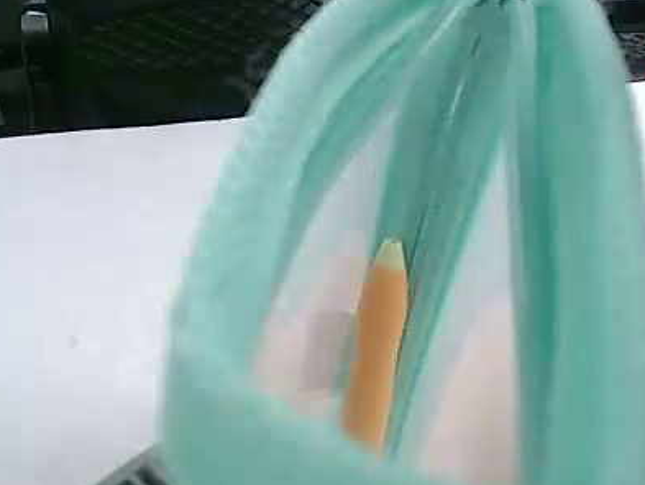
Point (81, 385) is how far from the camera? about 31.6 cm
What's the spatial distance between point (81, 385) and point (115, 456)? about 4.3 cm
From where the camera sits, does point (635, 12) lie nearer than point (115, 456)? no
what depth is point (145, 175) at about 43.8 cm
Give me the range from the camera to point (96, 201). about 41.6 cm
Compare the depth of point (191, 97) and point (120, 324); which is closer to the camera? point (120, 324)
